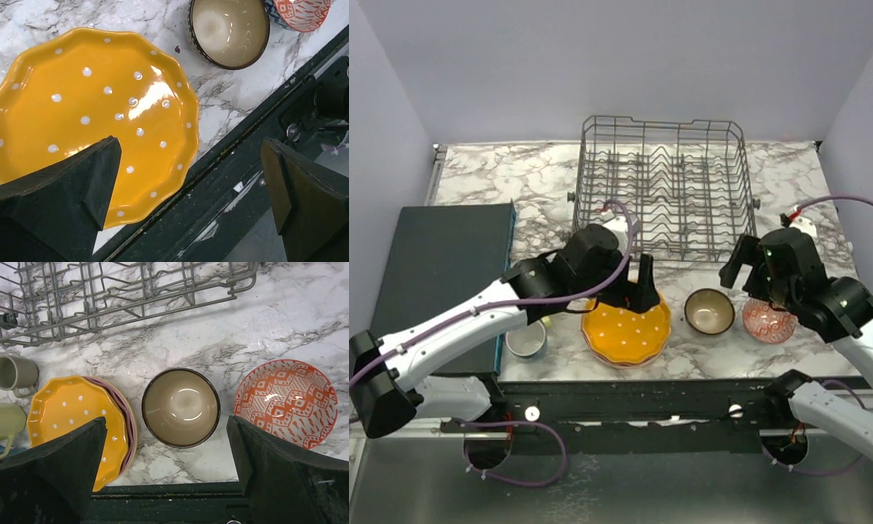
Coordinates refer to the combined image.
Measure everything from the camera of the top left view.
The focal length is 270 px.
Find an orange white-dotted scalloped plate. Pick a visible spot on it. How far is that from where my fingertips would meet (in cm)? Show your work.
Where the fingertips would meet: pixel (190, 145), depth ≈ 14.9 cm
Orange white-dotted scalloped plate: pixel (90, 115), depth ≈ 26.2 cm
Ahead = object depth − fingertip depth = 26.2 − 14.9 = 11.3 cm
Right of the fingertips ≈ -10.2 cm
Down from the fingertips ≈ -1.4 cm
Straight-line distance = √(ahead² + right² + down²) = √(11.3² + (-10.2)² + (-1.4)²) = 15.3 cm
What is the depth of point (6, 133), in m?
0.226
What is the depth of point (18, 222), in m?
0.067
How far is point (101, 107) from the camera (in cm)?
26.6
